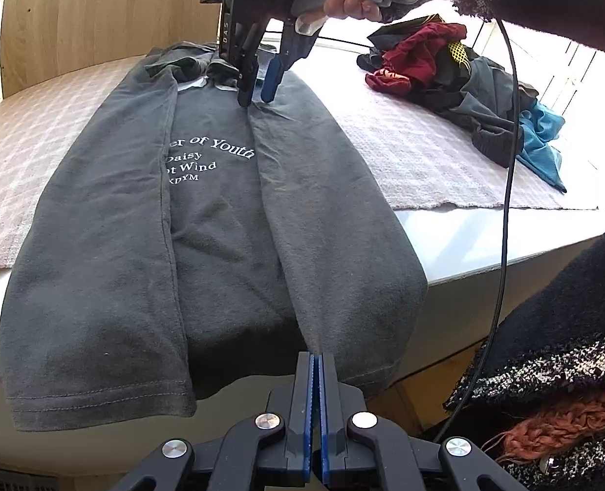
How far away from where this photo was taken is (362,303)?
16.8 cm

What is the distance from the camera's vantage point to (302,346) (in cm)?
16.3

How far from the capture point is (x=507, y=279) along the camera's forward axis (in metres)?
0.26

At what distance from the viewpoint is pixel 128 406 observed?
4.46 inches

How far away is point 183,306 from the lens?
0.15 metres

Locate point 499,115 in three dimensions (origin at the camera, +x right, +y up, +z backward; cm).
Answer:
(36.3, 26.0, -44.1)

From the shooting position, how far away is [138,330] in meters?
0.13

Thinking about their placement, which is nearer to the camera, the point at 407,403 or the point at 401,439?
the point at 401,439

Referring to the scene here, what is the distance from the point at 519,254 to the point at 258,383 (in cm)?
27.4

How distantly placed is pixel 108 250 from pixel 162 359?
0.258 feet

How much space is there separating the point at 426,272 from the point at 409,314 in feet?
0.14

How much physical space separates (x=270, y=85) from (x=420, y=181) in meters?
0.18

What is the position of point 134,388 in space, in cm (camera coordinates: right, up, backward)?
(-8.3, -6.6, -11.7)

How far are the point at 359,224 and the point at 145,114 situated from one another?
253 millimetres

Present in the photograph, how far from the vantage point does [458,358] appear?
64.6cm

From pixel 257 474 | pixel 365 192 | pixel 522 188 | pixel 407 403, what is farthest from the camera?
pixel 407 403

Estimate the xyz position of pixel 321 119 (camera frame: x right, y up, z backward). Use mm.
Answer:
(20, 142, -318)

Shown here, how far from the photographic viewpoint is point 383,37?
0.47 m

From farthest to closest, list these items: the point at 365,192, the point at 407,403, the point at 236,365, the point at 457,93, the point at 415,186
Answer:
the point at 407,403, the point at 457,93, the point at 415,186, the point at 365,192, the point at 236,365

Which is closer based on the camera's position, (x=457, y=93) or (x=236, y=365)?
(x=236, y=365)

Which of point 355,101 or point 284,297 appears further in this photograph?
point 355,101

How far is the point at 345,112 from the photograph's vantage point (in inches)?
14.54

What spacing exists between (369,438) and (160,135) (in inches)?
10.92
